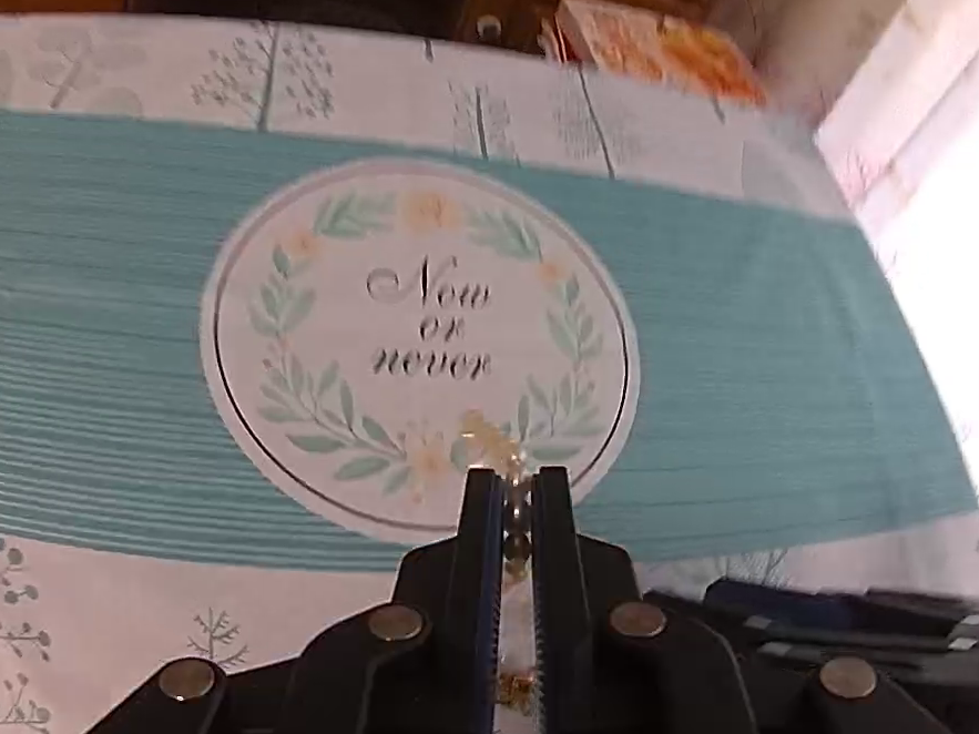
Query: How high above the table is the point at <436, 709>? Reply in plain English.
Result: Its height is 17.5 centimeters.
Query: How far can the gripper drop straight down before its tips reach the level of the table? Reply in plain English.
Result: The tips are 13.7 centimeters up.
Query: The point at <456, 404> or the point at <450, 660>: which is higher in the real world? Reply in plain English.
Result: The point at <450, 660> is higher.
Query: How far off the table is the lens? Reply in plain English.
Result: The camera is at 25.7 centimeters.
